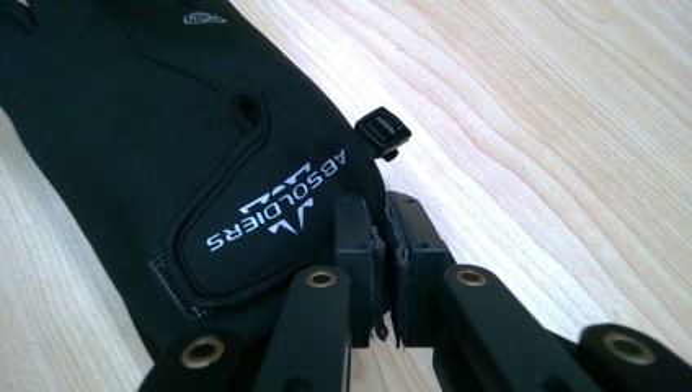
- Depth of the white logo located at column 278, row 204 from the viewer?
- roughly 102 millimetres
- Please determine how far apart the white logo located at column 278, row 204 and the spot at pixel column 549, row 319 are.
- roughly 129 millimetres
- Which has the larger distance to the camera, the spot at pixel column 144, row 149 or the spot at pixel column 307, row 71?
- the spot at pixel column 307, row 71
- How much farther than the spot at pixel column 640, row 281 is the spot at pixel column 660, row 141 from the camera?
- roughly 27 millimetres
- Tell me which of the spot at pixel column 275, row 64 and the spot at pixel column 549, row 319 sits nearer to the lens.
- the spot at pixel column 275, row 64
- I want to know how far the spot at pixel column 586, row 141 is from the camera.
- roughly 185 millimetres
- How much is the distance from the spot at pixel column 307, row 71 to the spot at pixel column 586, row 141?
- roughly 151 millimetres
